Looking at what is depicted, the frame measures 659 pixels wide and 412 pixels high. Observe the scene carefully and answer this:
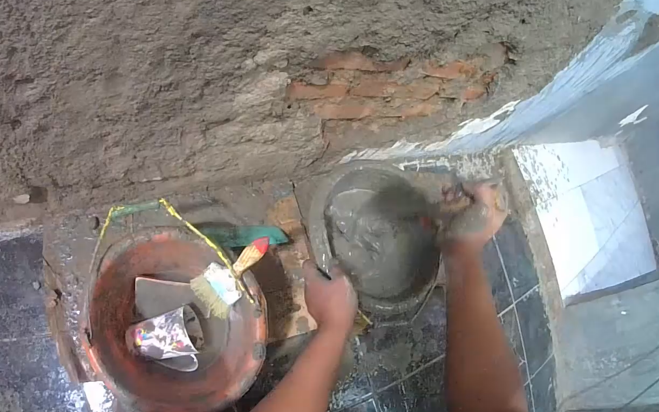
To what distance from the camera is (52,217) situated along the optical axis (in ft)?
1.732

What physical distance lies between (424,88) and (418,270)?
14.26 inches

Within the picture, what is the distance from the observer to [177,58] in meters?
0.327

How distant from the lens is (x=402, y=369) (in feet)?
2.405

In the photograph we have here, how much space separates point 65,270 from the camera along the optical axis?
506 millimetres

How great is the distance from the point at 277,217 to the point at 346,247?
188 mm

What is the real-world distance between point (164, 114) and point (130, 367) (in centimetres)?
40.7

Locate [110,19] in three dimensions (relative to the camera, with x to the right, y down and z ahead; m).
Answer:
(-0.208, -0.179, 0.232)

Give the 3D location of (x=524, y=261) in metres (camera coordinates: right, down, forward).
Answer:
(0.720, 0.205, 1.064)

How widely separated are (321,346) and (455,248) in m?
0.215

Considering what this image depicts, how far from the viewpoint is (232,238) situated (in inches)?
25.31

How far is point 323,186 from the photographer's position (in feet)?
1.939

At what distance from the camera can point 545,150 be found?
1274 mm

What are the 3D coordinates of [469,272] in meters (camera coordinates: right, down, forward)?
(0.174, 0.083, 0.384)

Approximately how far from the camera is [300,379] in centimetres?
36.9

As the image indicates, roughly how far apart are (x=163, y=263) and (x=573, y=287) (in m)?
1.432

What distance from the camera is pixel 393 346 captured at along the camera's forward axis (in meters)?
0.743

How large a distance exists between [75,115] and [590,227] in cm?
190.0
